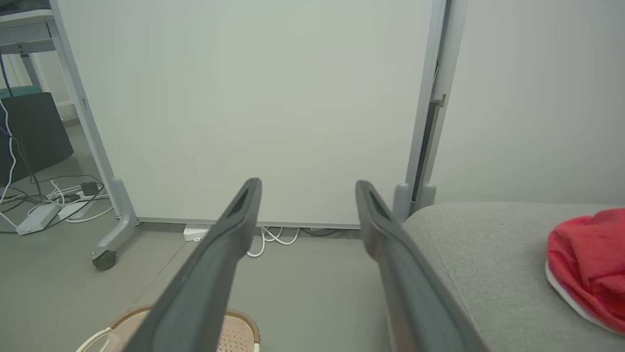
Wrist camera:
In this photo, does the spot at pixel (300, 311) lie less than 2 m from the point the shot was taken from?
Yes.
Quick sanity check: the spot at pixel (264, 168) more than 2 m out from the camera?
No.
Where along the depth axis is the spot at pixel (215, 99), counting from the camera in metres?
~0.672 m.
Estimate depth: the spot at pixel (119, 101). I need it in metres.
~0.696 m.
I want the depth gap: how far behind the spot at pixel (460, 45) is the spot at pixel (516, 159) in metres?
~0.109 m.
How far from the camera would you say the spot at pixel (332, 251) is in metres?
~0.820 m.
